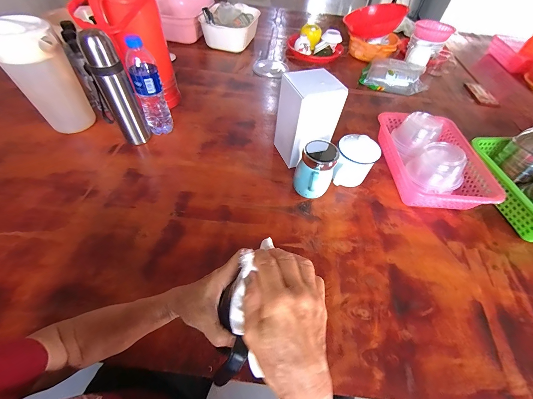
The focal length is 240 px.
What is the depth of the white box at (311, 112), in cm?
58.4
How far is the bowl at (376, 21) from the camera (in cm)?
105.0
